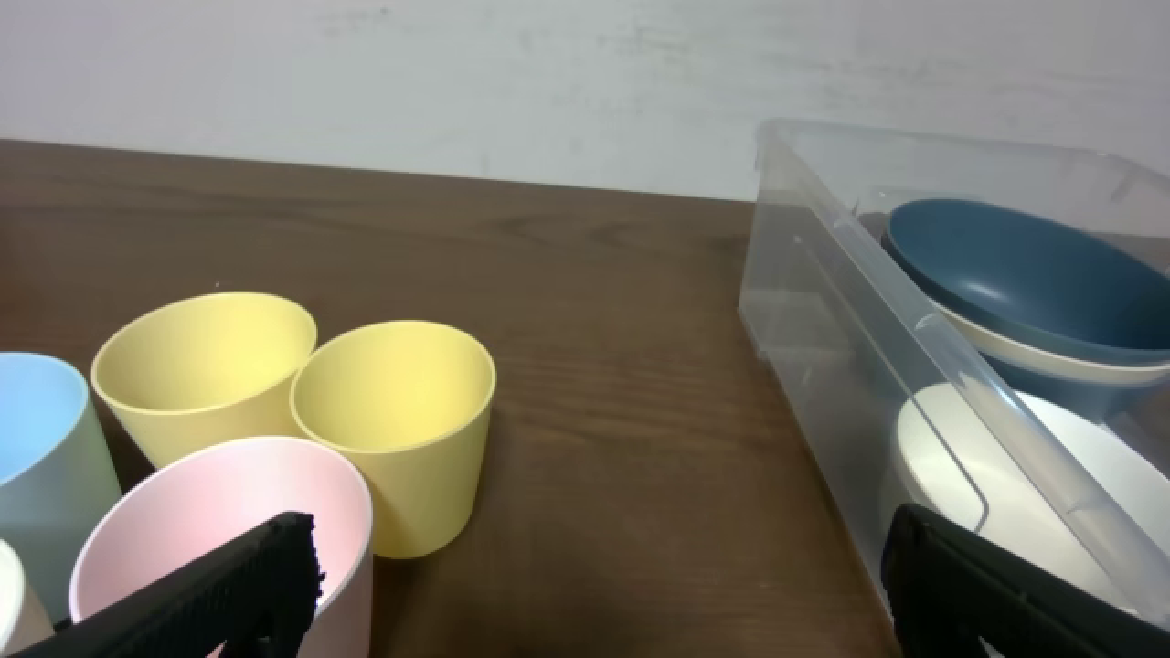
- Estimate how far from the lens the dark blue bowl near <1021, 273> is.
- 405 mm
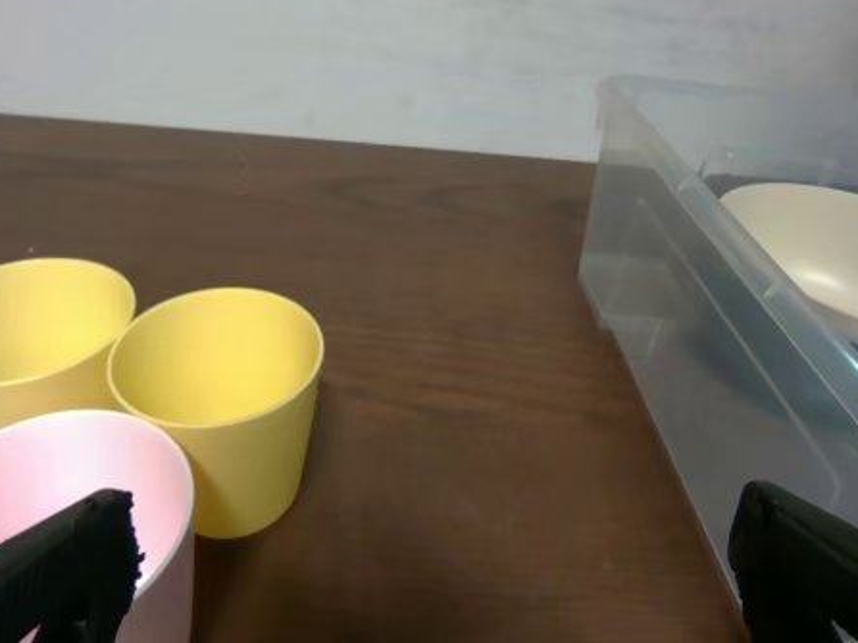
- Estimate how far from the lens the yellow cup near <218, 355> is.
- 274 mm
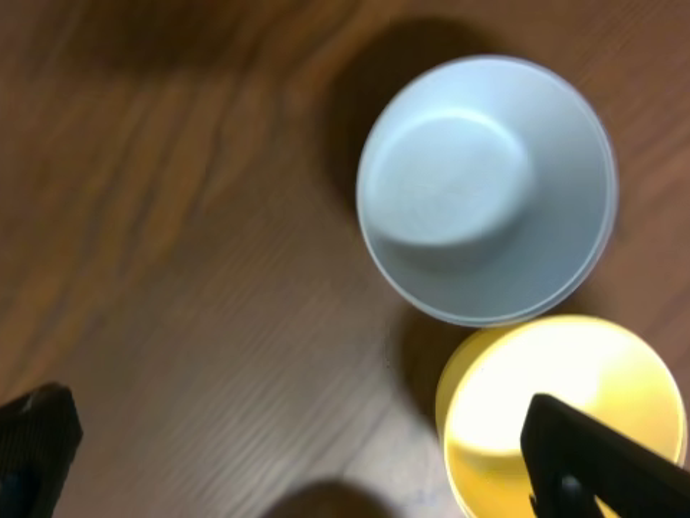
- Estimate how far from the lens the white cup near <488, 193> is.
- 254 mm
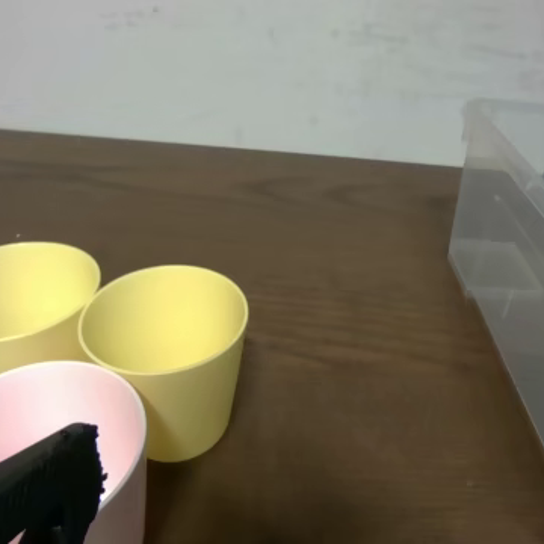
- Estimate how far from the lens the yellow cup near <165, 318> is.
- 274 mm
